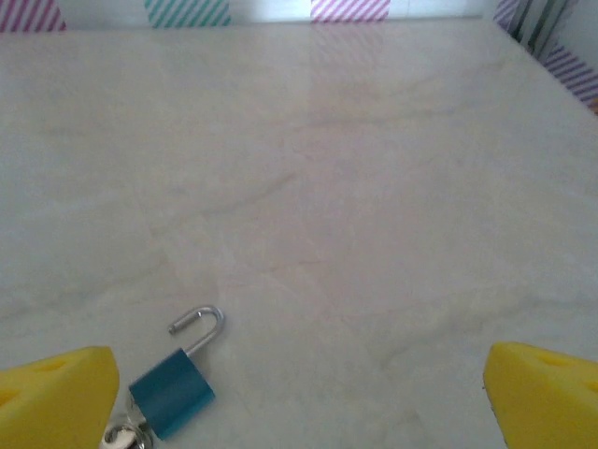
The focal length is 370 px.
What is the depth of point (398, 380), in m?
0.154
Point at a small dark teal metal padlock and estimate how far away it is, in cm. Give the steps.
Pixel: (173, 390)
Endpoints: (148, 426), (223, 315)
Apparent span = √((223 - 148)² + (426 - 315)²) = 134 px
True span ≈ 5.3 cm
Distance from the camera = focal length · true span / apparent span = 370 · 5.3 / 134 = 14.6 cm
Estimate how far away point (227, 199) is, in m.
0.224
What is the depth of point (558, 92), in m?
0.309
